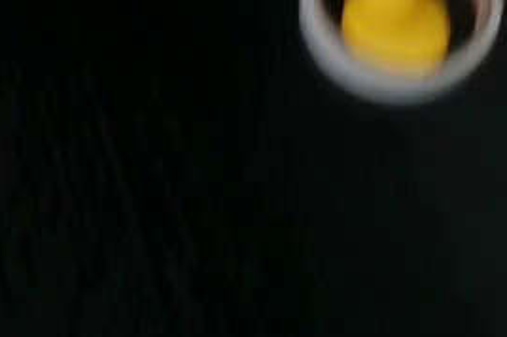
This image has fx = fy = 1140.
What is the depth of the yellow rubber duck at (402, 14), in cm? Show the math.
Actual size ≈ 4.8 cm
Opposite edges: (345, 0), (450, 26)
Apparent size = √((450 - 345)² + (26 - 0)²) = 108 px
Depth = focal length × actual size / apparent size = 1140 × 4.8 / 108 = 50.7 cm
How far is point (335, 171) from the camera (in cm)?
49.8
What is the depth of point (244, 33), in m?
0.508
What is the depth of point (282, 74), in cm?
50.6
